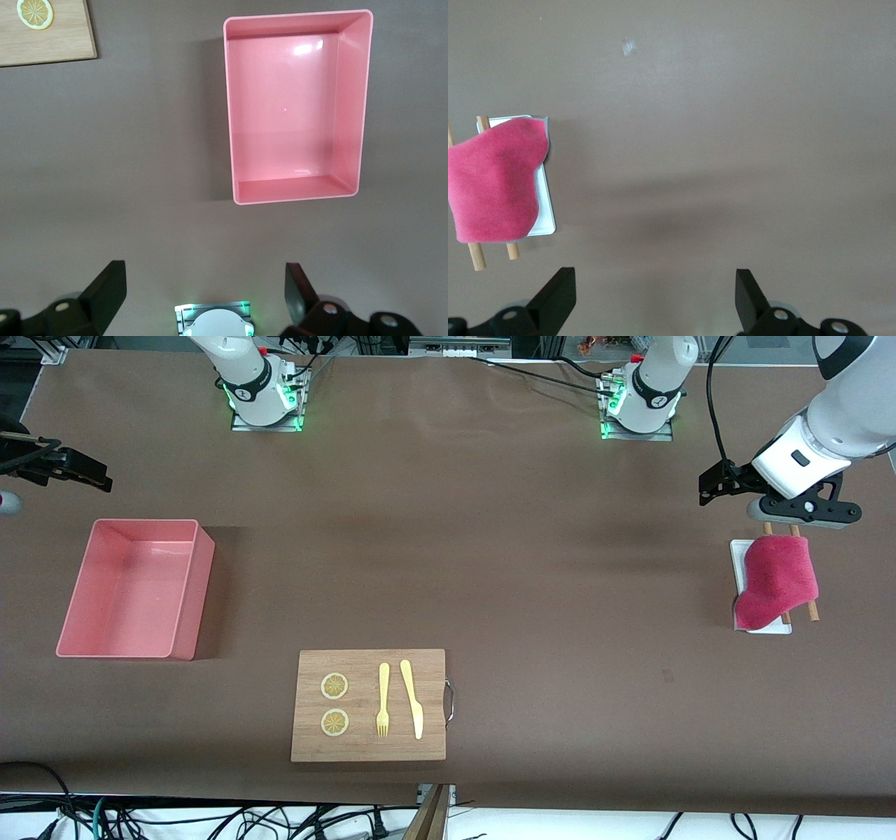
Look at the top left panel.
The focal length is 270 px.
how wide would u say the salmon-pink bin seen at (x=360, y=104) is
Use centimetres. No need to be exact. 25 centimetres
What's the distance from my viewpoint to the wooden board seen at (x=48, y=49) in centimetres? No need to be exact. 50 centimetres
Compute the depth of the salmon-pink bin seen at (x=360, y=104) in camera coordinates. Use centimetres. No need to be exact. 48 centimetres
